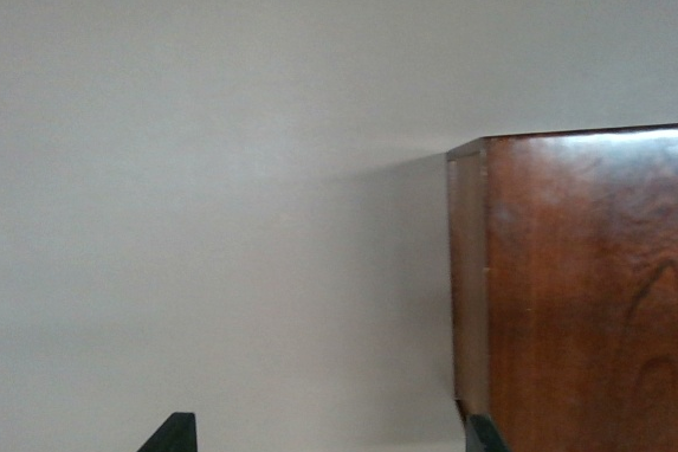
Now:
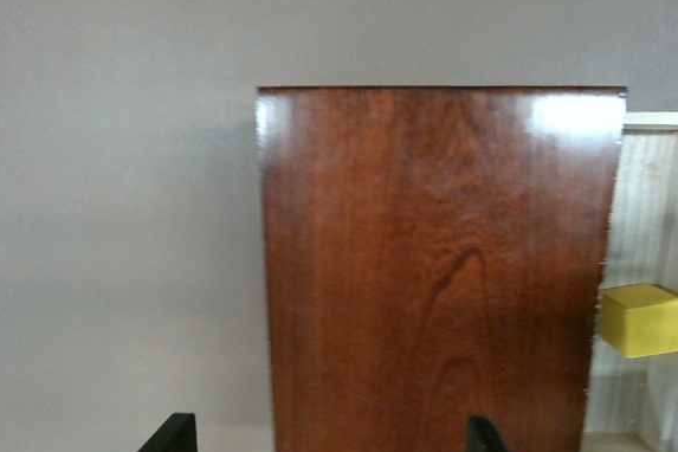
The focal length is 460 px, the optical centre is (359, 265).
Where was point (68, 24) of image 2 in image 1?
[236, 90]
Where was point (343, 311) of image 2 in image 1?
[555, 323]
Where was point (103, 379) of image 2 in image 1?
[259, 408]
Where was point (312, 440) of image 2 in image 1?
[524, 442]
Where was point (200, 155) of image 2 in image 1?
[352, 196]
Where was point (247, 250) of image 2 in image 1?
[396, 279]
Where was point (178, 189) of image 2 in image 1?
[332, 228]
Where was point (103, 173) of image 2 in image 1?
[263, 218]
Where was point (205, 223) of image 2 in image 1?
[356, 256]
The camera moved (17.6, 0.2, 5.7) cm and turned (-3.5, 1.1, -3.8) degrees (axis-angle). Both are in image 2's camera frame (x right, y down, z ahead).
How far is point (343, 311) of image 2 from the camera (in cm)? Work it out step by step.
Same point in image 1: (555, 323)
Lens distortion: small
Corrected for the turn = (555, 323) rotated by (3.5, -1.1, 3.8) degrees = (540, 307)
Parallax in x = 540 - 343 = 197 px
Pixels from centre = 540 - 359 = 181 px
Depth = (focal length · move right - pixels from centre · move ahead) / parallax = (460 · 17.6 - 181 · 5.7) / 197 = (8096 - 1031.7) / 197 = 7064.3 / 197 = 35.9 cm
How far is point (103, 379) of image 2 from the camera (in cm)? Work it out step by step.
Same point in image 1: (259, 408)
Lens distortion: small
Corrected for the turn = (259, 408) rotated by (3.5, -1.1, 3.8) degrees = (243, 371)
Parallax in x = 243 - 103 = 140 px
Pixels from centre = 243 - 359 = -116 px
Depth = (focal length · move right - pixels from centre · move ahead) / parallax = (460 · 17.6 - (-116) · 5.7) / 140 = (8096 - (-661.2)) / 140 = 8757.2 / 140 = 62.6 cm
